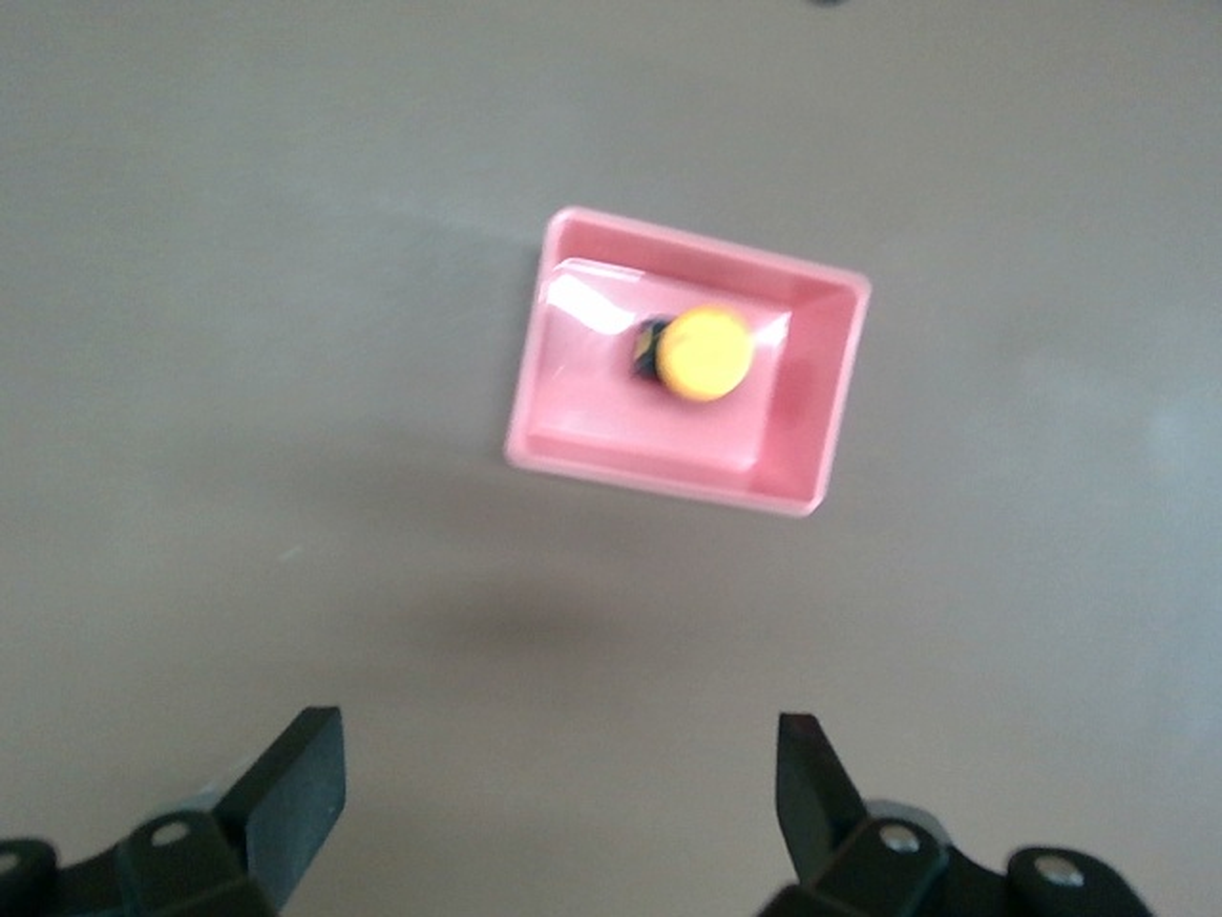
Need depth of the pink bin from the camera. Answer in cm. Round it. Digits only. 39
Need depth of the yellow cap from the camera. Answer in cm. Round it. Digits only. 31
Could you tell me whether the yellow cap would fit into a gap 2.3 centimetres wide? no
